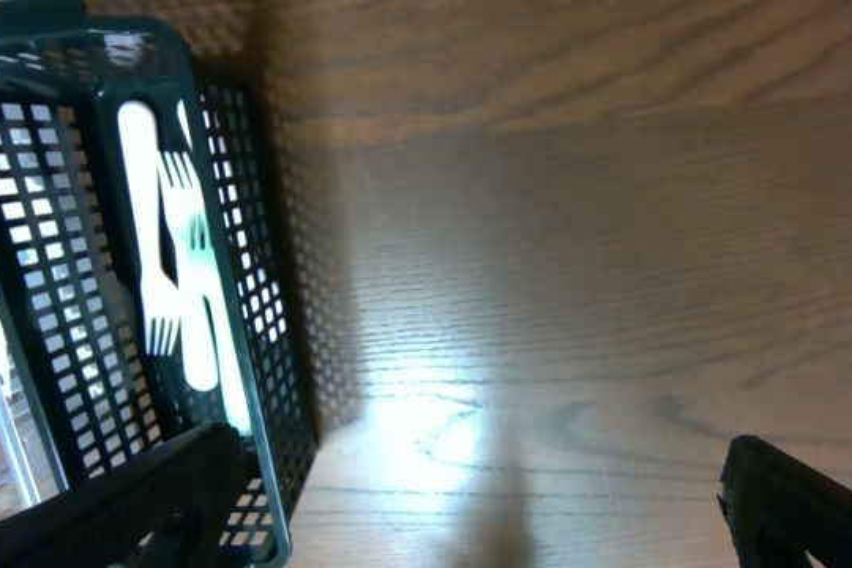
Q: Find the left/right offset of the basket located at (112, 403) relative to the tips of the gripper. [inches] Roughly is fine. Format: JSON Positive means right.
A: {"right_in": -9}
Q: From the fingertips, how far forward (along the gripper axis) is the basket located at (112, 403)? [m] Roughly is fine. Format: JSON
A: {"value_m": 0.18}
